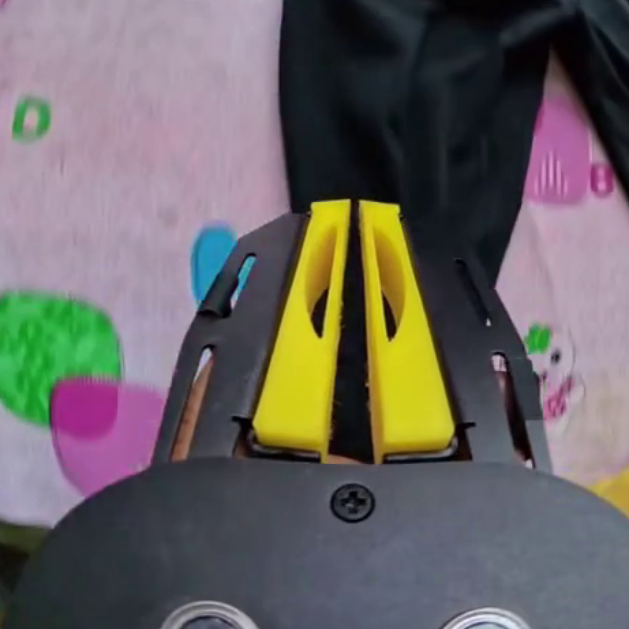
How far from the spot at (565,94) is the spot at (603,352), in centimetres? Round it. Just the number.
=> 23
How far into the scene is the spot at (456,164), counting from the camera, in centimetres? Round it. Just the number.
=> 22
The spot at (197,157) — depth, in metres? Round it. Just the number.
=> 0.21
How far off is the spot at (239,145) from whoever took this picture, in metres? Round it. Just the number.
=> 0.21
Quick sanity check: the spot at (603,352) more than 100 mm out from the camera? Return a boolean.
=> true
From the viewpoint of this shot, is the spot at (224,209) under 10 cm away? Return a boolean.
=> false
